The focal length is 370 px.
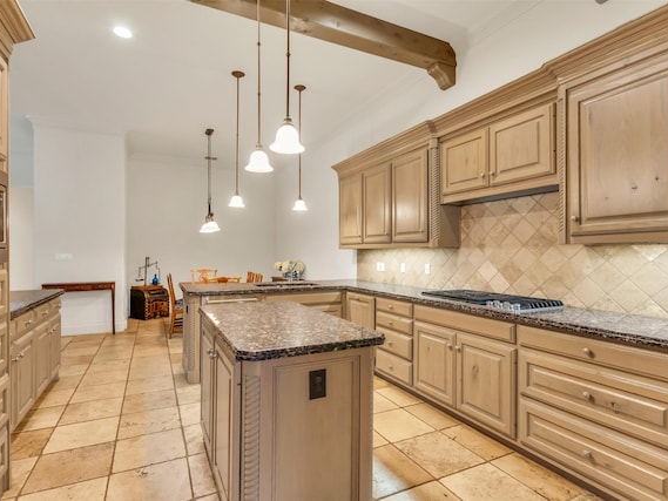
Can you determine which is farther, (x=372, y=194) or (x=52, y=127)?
(x=52, y=127)

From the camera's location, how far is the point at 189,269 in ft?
24.1

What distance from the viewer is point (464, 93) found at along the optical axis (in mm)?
3337

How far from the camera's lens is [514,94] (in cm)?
254

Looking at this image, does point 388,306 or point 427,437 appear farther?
point 388,306

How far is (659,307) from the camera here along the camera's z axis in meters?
2.09

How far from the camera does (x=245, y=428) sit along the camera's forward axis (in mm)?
1364

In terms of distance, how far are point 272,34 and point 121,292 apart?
4.44m

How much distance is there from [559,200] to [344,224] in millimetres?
2567

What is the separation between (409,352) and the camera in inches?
121

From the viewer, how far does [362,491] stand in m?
1.55

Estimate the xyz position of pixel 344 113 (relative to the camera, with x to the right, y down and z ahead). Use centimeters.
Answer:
(13, -182, 488)

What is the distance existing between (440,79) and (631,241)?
7.11 ft

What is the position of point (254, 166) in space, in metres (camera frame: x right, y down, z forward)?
(-0.61, -0.64, 2.76)

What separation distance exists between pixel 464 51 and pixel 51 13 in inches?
134

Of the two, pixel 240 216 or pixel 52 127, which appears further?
pixel 240 216

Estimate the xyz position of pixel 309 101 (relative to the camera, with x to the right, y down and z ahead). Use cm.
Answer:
(-31, -182, 448)

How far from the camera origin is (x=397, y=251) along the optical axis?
13.6ft

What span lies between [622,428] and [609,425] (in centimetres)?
5

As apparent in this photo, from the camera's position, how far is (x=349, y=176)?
14.6 feet

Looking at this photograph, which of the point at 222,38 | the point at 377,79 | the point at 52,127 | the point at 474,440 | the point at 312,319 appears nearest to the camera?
the point at 312,319

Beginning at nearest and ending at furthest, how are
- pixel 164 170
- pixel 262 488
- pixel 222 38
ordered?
pixel 262 488, pixel 222 38, pixel 164 170

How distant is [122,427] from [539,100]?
3599 millimetres
